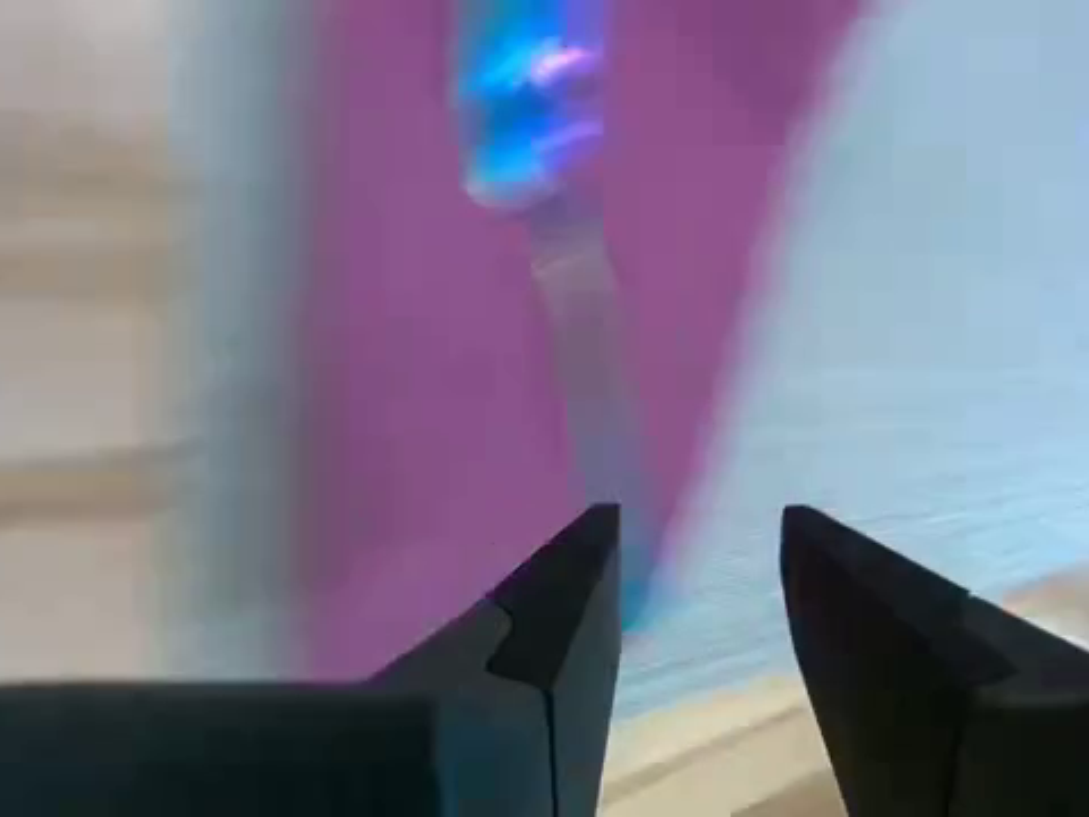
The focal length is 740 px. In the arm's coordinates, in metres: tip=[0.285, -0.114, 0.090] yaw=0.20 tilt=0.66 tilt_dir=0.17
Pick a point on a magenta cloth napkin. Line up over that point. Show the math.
Magenta cloth napkin: pixel (436, 477)
Going straight down, the gripper lands at: (450, 386)
Gap right in the image ≈ -0.006 m
Gap up in the image ≈ -0.023 m
Image right, in the arm's axes = (cos(yaw), sin(yaw)) = (cos(0.20), sin(0.20)) = (0.980, 0.199)
Image up, in the arm's axes = (-sin(yaw), cos(yaw)) = (-0.199, 0.980)
Move = gap right × image right + gap up × image up = -0.006 × (0.980, 0.199) + (-0.023) × (-0.199, 0.980) = (-0.001, -0.024) m
Target = tip + move = (0.285, -0.114) + (-0.001, -0.024) = (0.284, -0.138) m
Distance to move = √((-0.001)² + (-0.024)²) = 0.024 m
Lined up already (within 0.02 m)? 0.024 ≥ 0.02, so no
